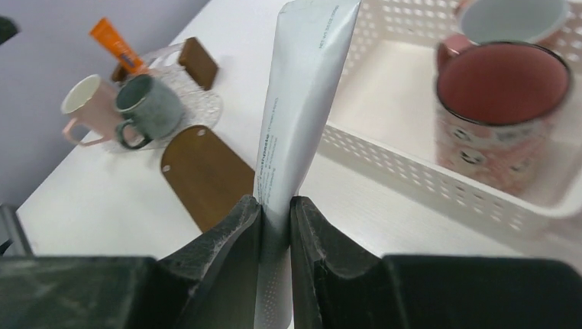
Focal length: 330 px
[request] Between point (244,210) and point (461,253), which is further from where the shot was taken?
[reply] point (461,253)
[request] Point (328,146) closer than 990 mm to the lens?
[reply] Yes
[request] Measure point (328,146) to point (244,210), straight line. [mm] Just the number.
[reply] 308
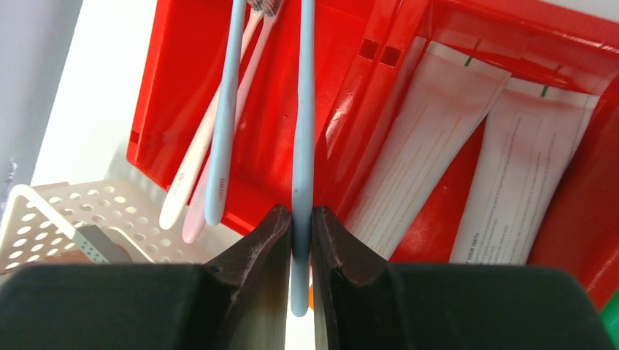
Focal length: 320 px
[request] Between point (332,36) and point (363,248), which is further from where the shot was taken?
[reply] point (332,36)
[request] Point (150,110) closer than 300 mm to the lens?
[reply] Yes
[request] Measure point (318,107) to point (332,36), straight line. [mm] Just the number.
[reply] 48
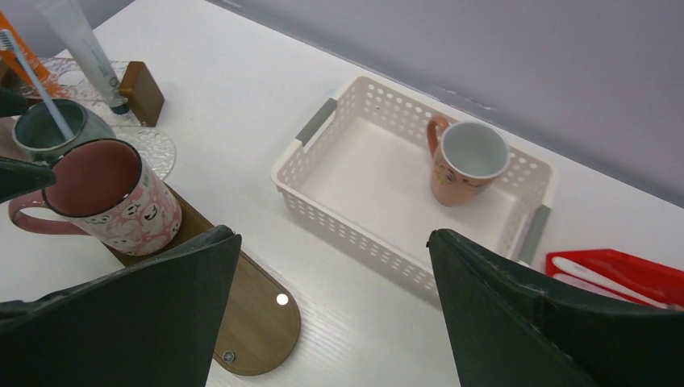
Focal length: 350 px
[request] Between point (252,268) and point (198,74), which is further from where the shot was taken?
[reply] point (198,74)
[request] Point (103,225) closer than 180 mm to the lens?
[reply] No
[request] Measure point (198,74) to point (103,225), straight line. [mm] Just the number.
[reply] 342
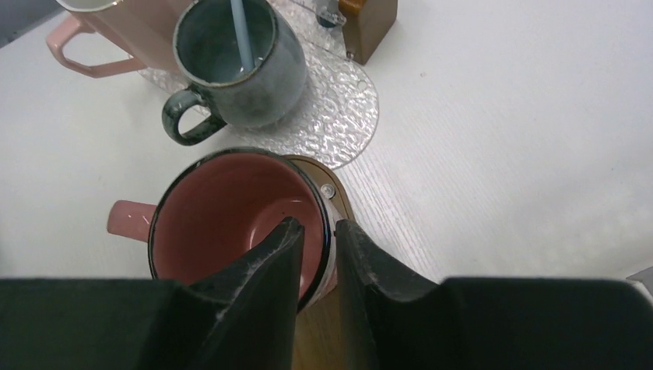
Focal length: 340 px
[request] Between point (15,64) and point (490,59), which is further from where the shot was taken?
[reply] point (15,64)
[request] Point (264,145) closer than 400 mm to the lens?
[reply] Yes
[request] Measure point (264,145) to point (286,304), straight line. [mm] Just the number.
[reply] 221
